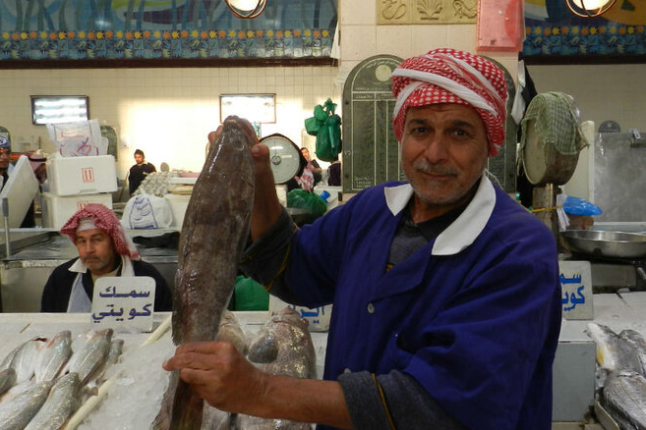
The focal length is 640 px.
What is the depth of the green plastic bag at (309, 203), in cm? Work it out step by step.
Edge pixels: (286, 204), (327, 204)
True span ~ 27.0 cm
Span in the image = 327 - 286 = 41 px
Depth = focal length * true span / span in the image = 640 * 27.0 / 41 = 421.5 cm
